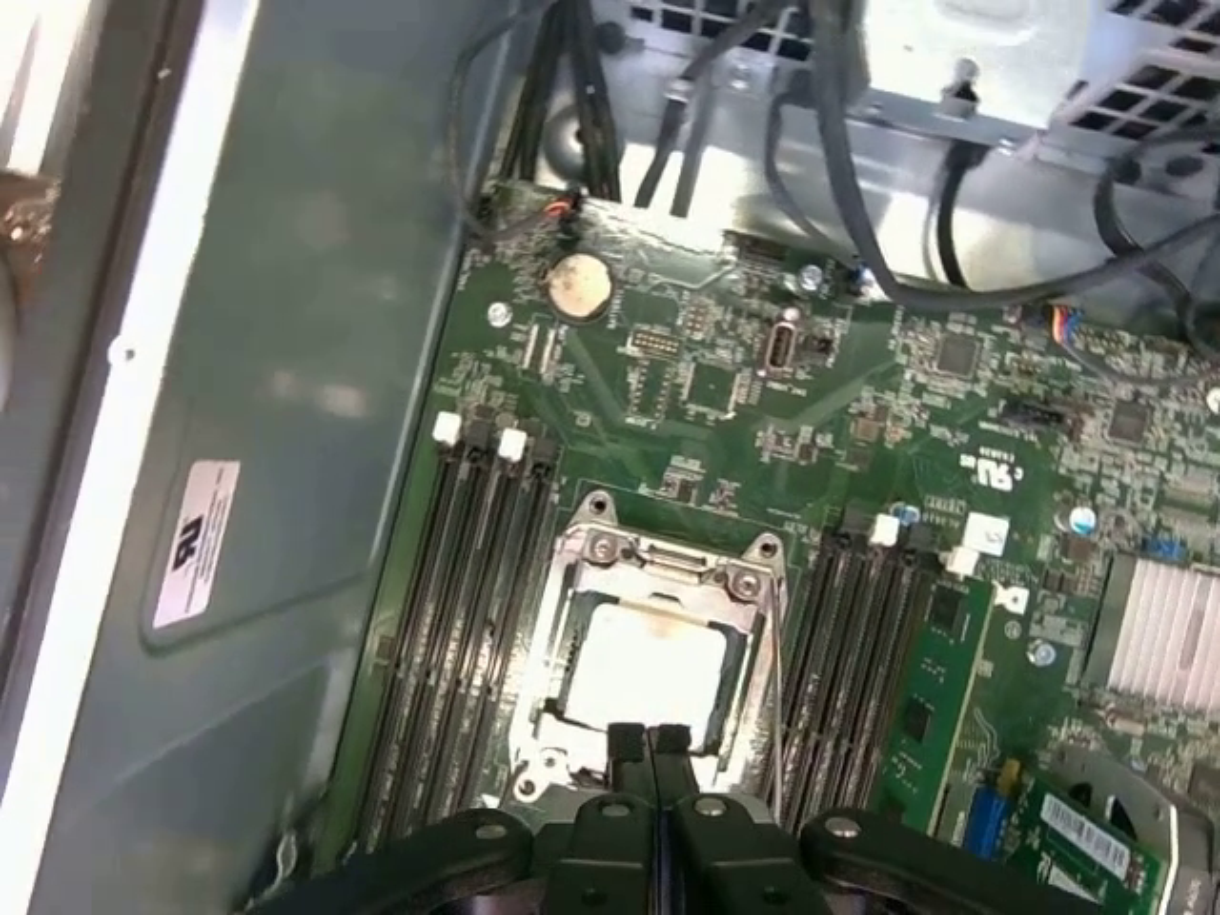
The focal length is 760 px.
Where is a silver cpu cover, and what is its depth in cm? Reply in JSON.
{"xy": [654, 628], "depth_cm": 23.5}
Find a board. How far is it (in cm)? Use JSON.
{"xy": [946, 424], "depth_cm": 24.1}
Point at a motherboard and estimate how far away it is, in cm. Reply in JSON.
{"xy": [713, 477], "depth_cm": 24.3}
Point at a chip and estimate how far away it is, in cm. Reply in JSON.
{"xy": [959, 351], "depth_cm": 24.1}
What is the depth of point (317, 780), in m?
0.242
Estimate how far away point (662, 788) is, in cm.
12.5
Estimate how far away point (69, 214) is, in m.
0.096
